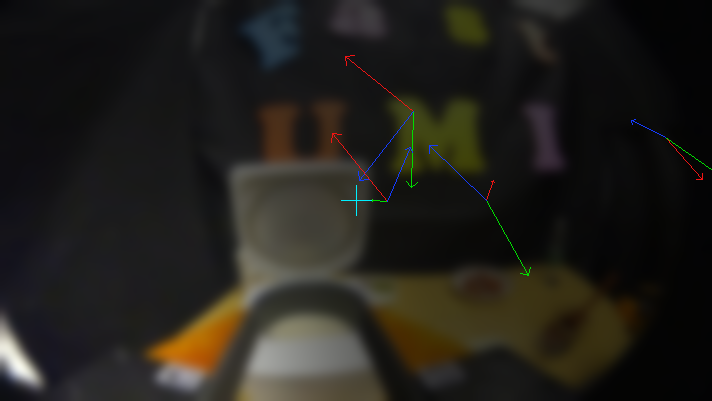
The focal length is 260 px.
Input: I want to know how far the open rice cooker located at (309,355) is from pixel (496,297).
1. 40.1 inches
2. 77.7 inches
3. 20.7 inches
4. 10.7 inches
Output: 3
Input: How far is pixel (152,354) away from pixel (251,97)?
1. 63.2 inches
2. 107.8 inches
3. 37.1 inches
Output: 3
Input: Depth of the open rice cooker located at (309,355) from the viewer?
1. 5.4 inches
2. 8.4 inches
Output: 2
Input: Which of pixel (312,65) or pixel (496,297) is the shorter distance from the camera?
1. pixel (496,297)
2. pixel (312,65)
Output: 1
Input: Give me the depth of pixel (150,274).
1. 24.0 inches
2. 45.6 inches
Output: 1
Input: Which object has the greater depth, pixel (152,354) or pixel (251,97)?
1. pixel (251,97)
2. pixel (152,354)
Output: 1
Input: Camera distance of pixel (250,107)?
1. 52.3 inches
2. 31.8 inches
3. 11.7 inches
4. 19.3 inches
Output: 2
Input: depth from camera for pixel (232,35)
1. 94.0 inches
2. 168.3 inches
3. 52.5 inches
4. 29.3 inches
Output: 4
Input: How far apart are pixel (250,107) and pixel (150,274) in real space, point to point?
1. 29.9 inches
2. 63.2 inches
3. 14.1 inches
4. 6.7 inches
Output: 1
